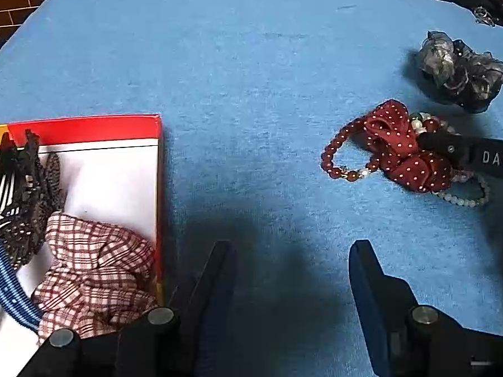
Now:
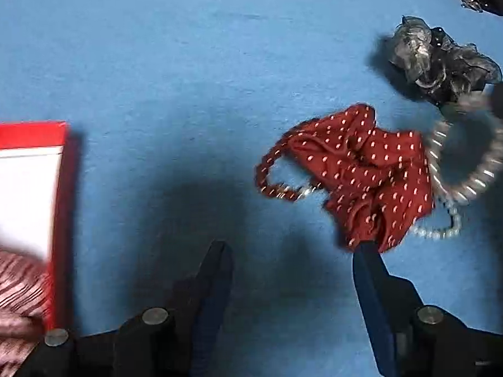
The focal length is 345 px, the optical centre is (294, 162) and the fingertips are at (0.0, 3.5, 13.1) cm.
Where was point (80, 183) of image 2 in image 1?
[169, 168]
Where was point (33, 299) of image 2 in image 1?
[138, 258]
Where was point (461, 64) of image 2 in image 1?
[480, 69]
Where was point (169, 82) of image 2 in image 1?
[233, 90]
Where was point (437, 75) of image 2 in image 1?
[461, 79]
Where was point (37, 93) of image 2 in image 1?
[111, 98]
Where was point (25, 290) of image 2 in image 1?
[130, 251]
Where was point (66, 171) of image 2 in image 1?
[161, 155]
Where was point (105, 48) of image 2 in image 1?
[167, 62]
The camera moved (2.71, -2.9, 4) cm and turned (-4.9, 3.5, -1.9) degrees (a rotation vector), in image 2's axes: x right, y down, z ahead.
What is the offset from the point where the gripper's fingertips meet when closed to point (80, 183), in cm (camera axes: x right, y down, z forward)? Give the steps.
Match in image 1: (169, 168)
Lens distortion: too large to triangulate
Estimated depth ≈ 17.7 cm
Right of the camera ≈ -12.8 cm
Down from the camera ≈ 1.3 cm
Offset = (right, down, depth) − fingertips = (-12.8, 1.3, 17.7) − (0.0, 3.5, 13.1) = (-12.8, -2.2, 4.6) cm
Would the fingertips close on that exact spot? no
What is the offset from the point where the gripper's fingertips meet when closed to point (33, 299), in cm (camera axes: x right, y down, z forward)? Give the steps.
Match in image 1: (138, 258)
Lens distortion: too large to triangulate
Estimated depth ≈ 11.3 cm
Right of the camera ≈ -11.8 cm
Down from the camera ≈ 6.2 cm
Offset = (right, down, depth) − fingertips = (-11.8, 6.2, 11.3) − (0.0, 3.5, 13.1) = (-11.8, 2.7, -1.8) cm
Would the fingertips close on that exact spot? no
